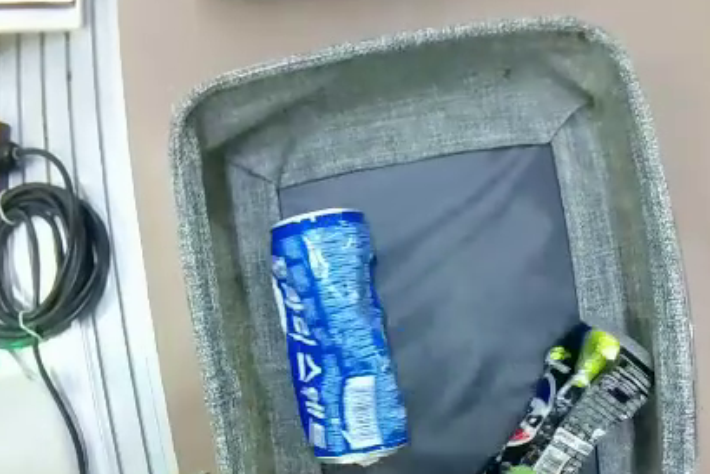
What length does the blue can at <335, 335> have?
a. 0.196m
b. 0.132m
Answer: b. 0.132m
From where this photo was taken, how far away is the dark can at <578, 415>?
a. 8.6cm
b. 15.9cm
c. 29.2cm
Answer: c. 29.2cm
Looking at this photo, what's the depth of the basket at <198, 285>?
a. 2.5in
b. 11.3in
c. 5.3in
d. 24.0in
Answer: b. 11.3in
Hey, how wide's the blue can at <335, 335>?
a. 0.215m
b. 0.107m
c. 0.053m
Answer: c. 0.053m
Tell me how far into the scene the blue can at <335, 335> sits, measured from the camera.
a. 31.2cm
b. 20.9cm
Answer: a. 31.2cm
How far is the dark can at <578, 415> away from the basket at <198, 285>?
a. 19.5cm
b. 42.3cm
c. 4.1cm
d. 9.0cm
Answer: a. 19.5cm
